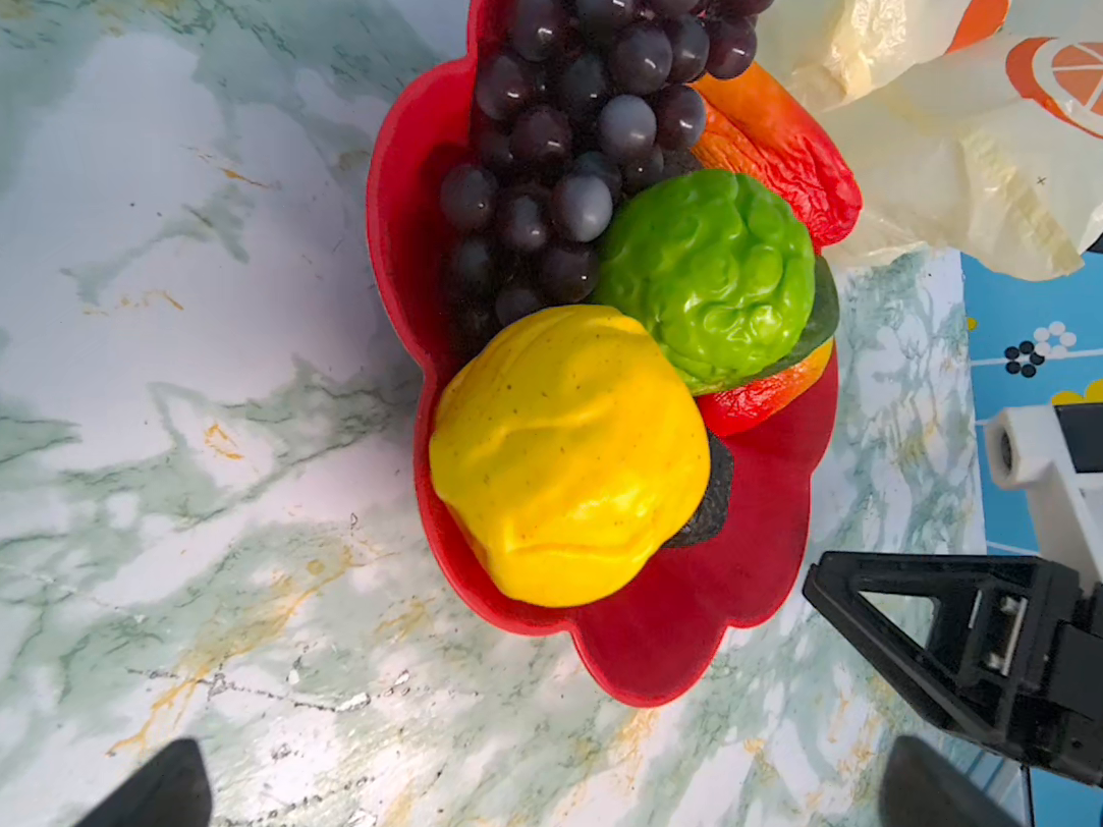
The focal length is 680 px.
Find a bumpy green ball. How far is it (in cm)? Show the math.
Location: (705, 252)
Endpoints: (633, 199), (793, 346)
Span in pixels = √((793 − 633)² + (346 − 199)²) = 217 px
True span ≈ 6.1 cm
Distance from the camera = focal length × true span / span in pixels = 680 × 6.1 / 217 = 19.1 cm
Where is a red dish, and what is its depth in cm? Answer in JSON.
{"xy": [644, 633], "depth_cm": 24.3}
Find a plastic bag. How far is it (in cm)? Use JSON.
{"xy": [1017, 39], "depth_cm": 28.1}
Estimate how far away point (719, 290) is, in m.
0.187
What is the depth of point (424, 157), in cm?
19.4
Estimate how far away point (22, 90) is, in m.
0.166
